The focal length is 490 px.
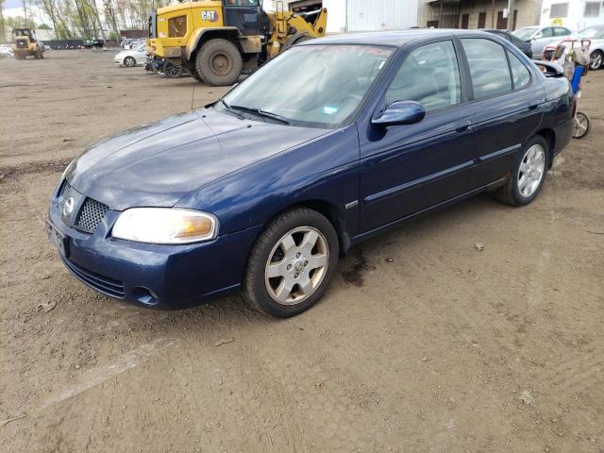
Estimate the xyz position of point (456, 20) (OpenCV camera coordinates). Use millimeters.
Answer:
(12213, -16322, 39062)

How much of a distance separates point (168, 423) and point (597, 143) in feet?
22.5

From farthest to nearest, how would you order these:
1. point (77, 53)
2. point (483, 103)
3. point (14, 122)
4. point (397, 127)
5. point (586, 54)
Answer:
point (77, 53) → point (14, 122) → point (586, 54) → point (483, 103) → point (397, 127)

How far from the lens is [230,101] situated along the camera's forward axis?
13.0 ft

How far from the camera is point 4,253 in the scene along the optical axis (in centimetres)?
395

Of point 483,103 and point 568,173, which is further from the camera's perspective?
point 568,173

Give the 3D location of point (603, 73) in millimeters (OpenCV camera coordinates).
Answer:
(9900, -5035, 16203)

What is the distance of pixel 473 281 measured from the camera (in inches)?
136

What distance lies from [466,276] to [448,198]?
671 mm

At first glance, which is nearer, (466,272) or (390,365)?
(390,365)

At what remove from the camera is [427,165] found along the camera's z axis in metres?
3.50

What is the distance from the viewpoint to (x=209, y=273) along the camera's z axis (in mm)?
2604

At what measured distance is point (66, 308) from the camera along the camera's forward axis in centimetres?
319

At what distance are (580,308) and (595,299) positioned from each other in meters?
0.17

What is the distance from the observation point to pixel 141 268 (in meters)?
2.49

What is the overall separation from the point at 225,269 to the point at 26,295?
5.31 feet

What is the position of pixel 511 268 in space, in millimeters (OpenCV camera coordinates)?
(1526, 307, 3604)

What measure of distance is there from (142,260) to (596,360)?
8.00ft

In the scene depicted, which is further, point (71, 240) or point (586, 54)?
point (586, 54)

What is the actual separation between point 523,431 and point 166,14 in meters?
14.7

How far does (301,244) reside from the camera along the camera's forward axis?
9.71 ft

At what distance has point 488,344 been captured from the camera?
2.78m

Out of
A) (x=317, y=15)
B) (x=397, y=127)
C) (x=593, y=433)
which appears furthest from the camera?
(x=317, y=15)
